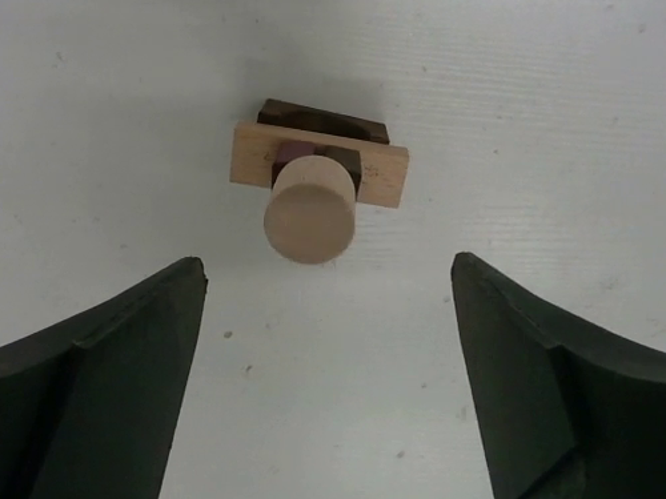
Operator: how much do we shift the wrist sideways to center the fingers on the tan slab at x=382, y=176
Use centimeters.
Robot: For the tan slab at x=382, y=176: 2.1 centimeters to the right.
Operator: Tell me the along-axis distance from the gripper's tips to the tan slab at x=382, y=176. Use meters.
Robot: Still 0.072 meters.
